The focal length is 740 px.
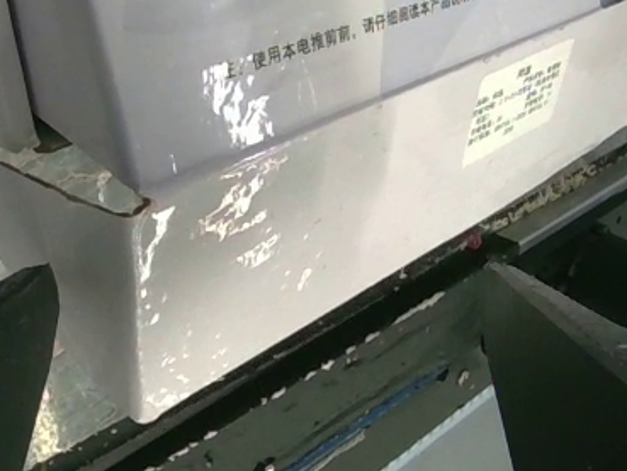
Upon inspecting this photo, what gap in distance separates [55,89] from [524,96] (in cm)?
14.0

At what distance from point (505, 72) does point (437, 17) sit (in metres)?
0.04

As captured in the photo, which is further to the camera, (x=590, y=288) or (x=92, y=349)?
(x=590, y=288)

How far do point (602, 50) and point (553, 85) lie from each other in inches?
1.17

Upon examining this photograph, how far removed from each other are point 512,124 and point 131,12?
135 millimetres

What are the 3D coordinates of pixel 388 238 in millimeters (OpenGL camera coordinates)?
(20, -1, -198)

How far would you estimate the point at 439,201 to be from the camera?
211 millimetres

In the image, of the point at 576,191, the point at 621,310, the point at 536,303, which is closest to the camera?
the point at 536,303

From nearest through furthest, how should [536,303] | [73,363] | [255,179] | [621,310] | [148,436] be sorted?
[536,303]
[255,179]
[73,363]
[148,436]
[621,310]

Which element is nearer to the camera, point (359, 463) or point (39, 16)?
point (39, 16)

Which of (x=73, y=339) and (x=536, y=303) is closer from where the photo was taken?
(x=536, y=303)

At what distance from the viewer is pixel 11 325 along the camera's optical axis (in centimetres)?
11.9

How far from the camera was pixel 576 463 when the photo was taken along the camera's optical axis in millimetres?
106

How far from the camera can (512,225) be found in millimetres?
497

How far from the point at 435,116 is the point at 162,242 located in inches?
3.34

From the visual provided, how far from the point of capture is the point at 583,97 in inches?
9.84

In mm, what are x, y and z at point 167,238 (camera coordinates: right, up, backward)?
(-28, -1, -141)

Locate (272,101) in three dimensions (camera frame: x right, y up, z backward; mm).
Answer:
(-8, 27, -148)

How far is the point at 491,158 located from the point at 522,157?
21 millimetres

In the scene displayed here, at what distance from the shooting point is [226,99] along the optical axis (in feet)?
0.46

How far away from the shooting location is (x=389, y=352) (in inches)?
16.81

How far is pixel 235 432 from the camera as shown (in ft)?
1.18

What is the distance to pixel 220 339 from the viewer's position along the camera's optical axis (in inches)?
6.54
